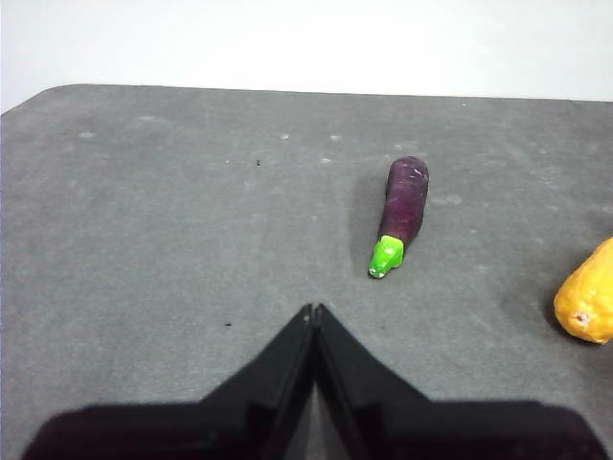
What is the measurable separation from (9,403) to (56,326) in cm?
5.5

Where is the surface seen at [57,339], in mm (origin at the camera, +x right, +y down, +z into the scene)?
(-153, 65, 262)

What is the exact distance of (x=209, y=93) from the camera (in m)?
0.68

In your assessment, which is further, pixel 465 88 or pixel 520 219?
pixel 465 88

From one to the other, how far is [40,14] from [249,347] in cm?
65.1

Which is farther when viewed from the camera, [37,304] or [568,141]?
[568,141]

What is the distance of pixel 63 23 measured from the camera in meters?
0.65

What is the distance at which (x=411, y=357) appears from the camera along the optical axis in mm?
264

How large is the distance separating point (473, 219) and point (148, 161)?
0.34m

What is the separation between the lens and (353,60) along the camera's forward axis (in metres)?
0.69

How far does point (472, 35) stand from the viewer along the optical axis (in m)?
0.67

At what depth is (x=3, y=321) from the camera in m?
0.27

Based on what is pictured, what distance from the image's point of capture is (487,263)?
34.7cm

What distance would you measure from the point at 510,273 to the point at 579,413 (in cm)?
12.0

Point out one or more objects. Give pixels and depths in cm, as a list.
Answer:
- yellow vegetable [589,298]: 26.8 cm
- eggplant [402,214]: 34.8 cm

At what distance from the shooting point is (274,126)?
576mm

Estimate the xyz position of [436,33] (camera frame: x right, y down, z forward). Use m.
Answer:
(0.187, -0.302, 0.668)

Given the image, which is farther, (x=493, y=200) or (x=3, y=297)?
(x=493, y=200)
